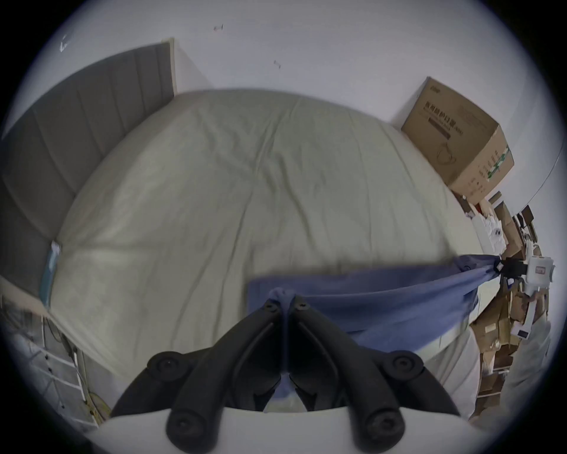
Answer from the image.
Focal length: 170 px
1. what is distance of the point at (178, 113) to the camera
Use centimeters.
Roughly 47.0 centimetres from the viewpoint.
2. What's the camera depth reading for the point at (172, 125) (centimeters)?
Roughly 41.4 centimetres from the viewpoint.
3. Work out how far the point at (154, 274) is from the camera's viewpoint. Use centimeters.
The point at (154, 274) sits about 19.5 centimetres away.
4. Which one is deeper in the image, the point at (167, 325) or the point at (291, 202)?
That's the point at (291, 202).
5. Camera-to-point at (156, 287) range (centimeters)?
About 18.7 centimetres.
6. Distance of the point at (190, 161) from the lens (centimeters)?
32.8 centimetres.
